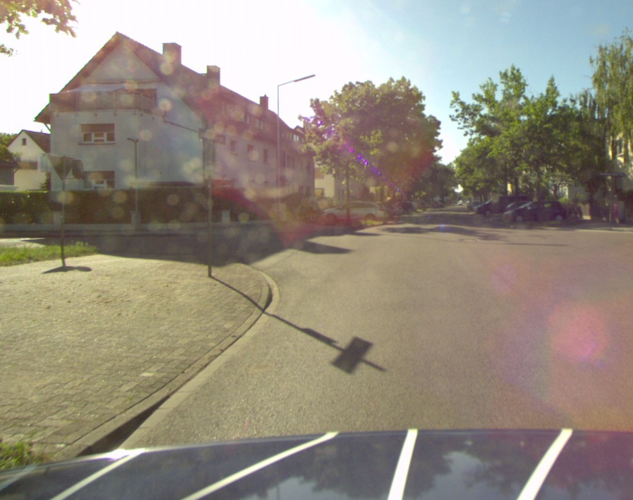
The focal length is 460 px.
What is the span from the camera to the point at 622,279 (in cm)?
828

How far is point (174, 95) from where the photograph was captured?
3049 centimetres

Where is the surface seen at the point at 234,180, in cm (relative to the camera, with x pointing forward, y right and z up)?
(3486, -547, 518)

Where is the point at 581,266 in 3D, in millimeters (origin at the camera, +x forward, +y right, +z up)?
(10086, 6457, -438)

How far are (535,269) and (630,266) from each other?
255 cm

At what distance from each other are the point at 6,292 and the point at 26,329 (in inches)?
129

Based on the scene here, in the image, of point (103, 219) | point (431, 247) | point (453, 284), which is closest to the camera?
point (453, 284)

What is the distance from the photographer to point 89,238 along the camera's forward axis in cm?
2381

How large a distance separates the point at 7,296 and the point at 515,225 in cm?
2409

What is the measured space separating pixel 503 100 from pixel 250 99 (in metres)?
26.2

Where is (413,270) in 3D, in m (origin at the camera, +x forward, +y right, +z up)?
(10.10, 2.26, -0.45)

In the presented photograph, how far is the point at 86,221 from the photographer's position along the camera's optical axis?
26359mm

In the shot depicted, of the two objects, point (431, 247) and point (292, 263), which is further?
point (431, 247)

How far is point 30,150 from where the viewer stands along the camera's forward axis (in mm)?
75107

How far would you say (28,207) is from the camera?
27.4 meters

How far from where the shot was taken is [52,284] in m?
10.3

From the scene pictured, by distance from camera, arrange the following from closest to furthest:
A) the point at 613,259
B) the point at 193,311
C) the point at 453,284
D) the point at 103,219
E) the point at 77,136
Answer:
the point at 193,311, the point at 453,284, the point at 613,259, the point at 103,219, the point at 77,136

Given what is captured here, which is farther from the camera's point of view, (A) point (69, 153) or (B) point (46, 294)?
(A) point (69, 153)

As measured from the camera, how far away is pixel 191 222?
2545 cm

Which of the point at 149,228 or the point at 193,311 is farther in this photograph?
the point at 149,228

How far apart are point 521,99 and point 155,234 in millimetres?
24360

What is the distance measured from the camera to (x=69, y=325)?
6.88 m

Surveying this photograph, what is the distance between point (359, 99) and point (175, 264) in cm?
2995
